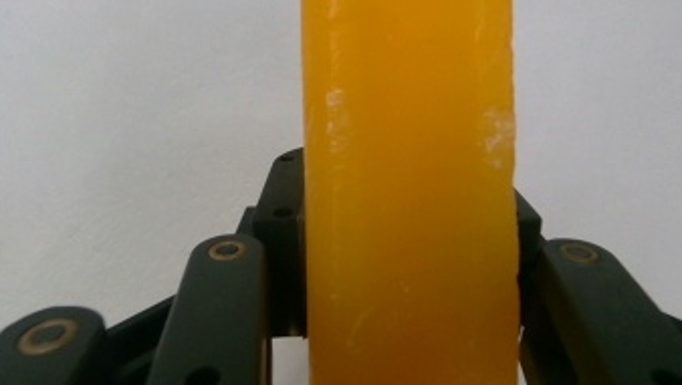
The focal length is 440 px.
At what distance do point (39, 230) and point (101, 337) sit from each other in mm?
139

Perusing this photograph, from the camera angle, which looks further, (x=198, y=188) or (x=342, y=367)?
(x=198, y=188)

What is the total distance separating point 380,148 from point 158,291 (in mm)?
131

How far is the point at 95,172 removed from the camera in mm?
174

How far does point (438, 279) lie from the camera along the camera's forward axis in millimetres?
72

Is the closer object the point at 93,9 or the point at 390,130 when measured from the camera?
the point at 390,130

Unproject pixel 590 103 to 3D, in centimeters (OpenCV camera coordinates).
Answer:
(10.1, -3.6, 17.5)

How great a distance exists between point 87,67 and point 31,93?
0.025m

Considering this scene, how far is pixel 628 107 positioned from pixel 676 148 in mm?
25

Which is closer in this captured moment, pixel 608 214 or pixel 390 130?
pixel 390 130

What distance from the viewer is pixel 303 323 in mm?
86

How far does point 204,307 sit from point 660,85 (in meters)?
0.197

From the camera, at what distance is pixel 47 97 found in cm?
17.7

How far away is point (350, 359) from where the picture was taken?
74mm

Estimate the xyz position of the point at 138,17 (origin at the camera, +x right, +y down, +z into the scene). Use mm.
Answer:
(-83, -72, 181)

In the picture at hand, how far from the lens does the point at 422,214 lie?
0.072 metres

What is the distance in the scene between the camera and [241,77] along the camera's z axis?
0.178m

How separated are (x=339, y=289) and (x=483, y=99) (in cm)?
3.9

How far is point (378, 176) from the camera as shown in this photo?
0.072 metres

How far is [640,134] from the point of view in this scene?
17.3 centimetres

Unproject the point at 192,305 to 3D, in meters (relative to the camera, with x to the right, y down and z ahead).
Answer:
(-0.022, 0.016, 0.064)
